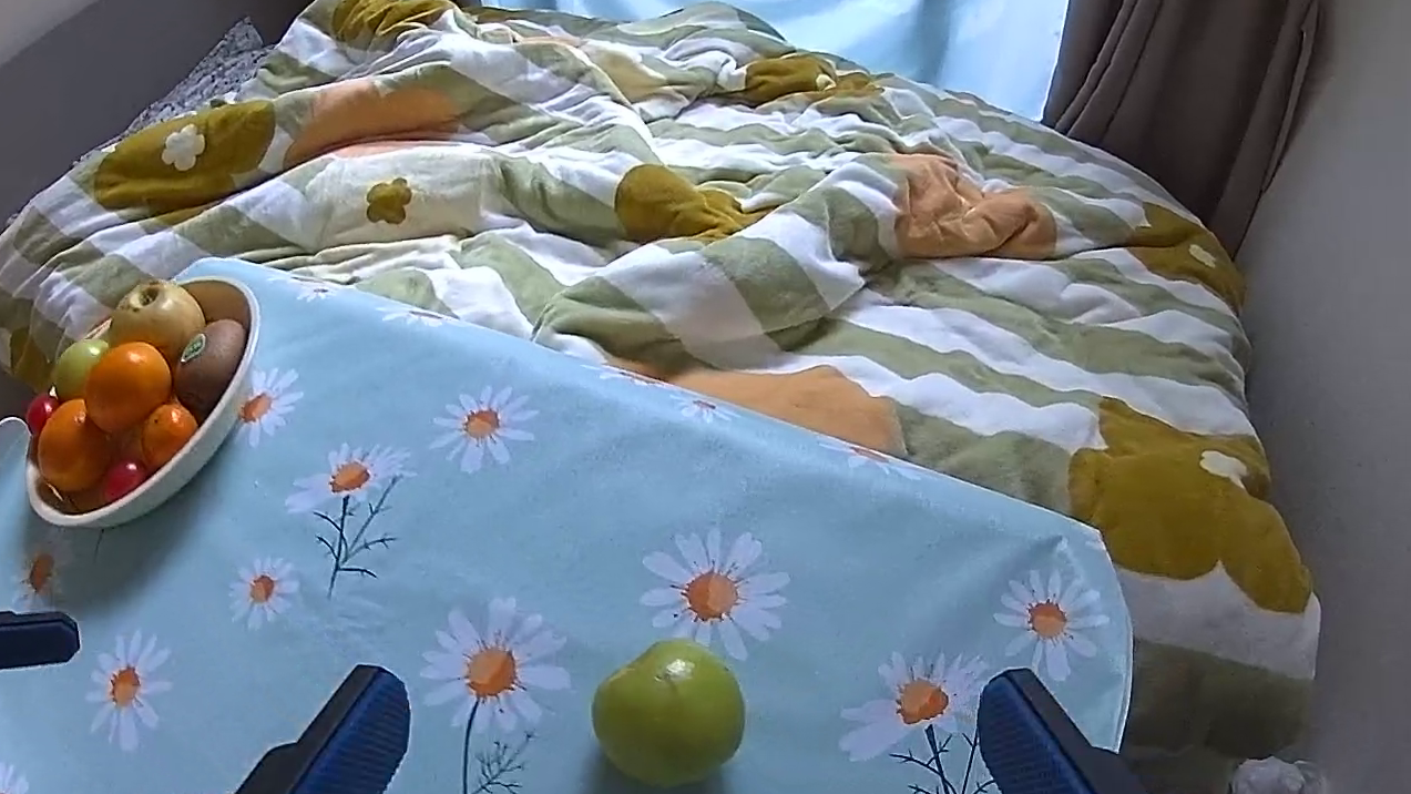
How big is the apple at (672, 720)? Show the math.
Actual span ≈ 4.7 cm
Edges: (630, 661), (711, 774)
Span in pixels = √((711 − 630)² + (774 − 661)²) = 139 px
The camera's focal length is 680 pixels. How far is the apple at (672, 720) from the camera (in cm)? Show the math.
Depth = focal length × actual span ÷ span in pixels = 680 × 4.7 ÷ 139 = 23.0 cm
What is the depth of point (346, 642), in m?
0.269
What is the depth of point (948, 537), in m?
0.300
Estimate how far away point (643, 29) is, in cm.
103.6
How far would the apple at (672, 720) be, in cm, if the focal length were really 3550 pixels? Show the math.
Depth = focal length × actual span ÷ span in pixels = 3550 × 4.7 ÷ 139 = 120.0 cm
